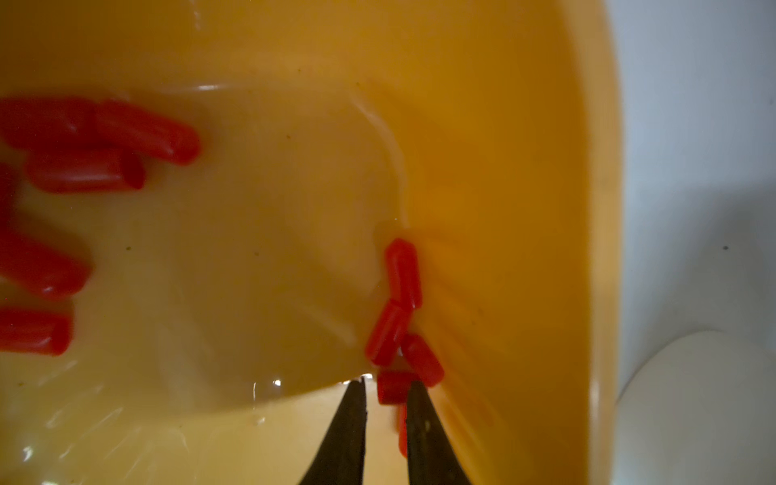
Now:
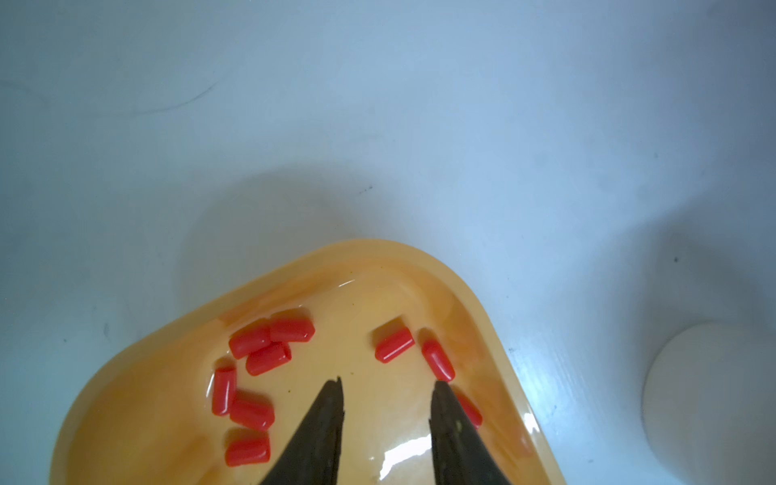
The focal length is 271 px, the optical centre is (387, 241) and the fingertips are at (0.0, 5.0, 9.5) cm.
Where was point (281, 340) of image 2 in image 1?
[120, 142]
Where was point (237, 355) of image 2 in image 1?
[13, 138]
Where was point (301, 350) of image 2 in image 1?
[168, 182]
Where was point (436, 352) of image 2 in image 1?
[404, 258]
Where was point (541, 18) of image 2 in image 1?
out of view
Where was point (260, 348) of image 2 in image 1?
[68, 140]
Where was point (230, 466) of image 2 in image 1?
out of view
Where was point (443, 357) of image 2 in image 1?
[413, 270]
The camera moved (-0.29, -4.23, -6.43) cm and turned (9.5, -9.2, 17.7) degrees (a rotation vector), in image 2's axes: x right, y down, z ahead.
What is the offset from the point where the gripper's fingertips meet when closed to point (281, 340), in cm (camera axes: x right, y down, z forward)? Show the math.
Same point in image 1: (120, 142)
Lens distortion: small
With the camera's turn undone = (120, 142) rotated by (-9.5, 9.2, -17.7) degrees = (190, 265)
Disparity in x = 190 - 281 = -91 px
Pixels from centre = 190 - 387 = -197 px
Depth = (focal length * move right - pixels from centre * move ahead) / disparity = (271 * (-0.29) - (-197) * (-6.43)) / (-91) = (-78.59 - 1266.71) / (-91) = -1345.3 / (-91) = 14.8 cm
Right of the camera ~ -5.8 cm
Down from the camera ~ 5.1 cm
From the fingertips = (right, down, depth) - fingertips = (-5.8, 5.1, 14.8) - (0.0, 5.0, 9.5) = (-5.8, 0.1, 5.3) cm
Between the fingers? no
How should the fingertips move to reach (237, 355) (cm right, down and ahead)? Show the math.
Same point in image 1: (13, 138)
Lens distortion: small
With the camera's turn undone = (13, 138) rotated by (-9.5, 9.2, -17.7) degrees = (116, 288)
Disparity in x = 116 - 237 = -121 px
Pixels from centre = 116 - 387 = -271 px
Depth = (focal length * move right - pixels from centre * move ahead) / disparity = (271 * (-0.29) - (-271) * (-6.43)) / (-121) = (-78.59 - 1742.53) / (-121) = -1821.12 / (-121) = 15.1 cm
Right of the camera ~ -8.4 cm
Down from the camera ~ 5.9 cm
From the fingertips = (right, down, depth) - fingertips = (-8.4, 5.9, 15.1) - (0.0, 5.0, 9.5) = (-8.4, 0.9, 5.6) cm
Between the fingers? no
